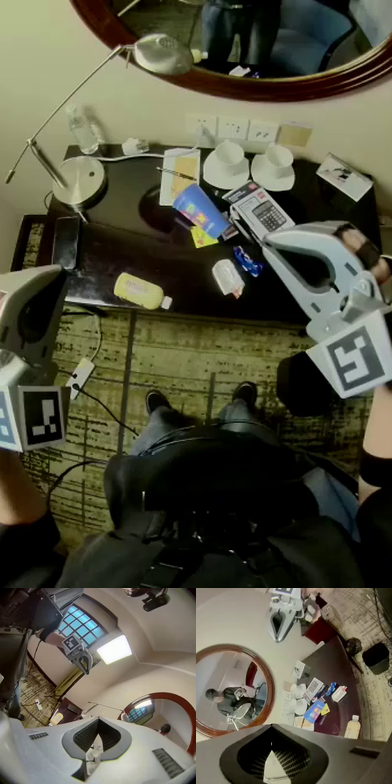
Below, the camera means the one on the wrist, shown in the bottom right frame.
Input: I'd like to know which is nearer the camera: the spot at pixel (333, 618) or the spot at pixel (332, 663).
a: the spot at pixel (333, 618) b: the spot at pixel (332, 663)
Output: b
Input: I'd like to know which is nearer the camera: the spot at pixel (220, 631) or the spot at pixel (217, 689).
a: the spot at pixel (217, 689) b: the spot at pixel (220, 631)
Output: a
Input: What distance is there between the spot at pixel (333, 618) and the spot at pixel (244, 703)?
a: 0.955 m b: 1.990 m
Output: b
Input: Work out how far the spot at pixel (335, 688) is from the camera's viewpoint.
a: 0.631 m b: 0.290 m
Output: a
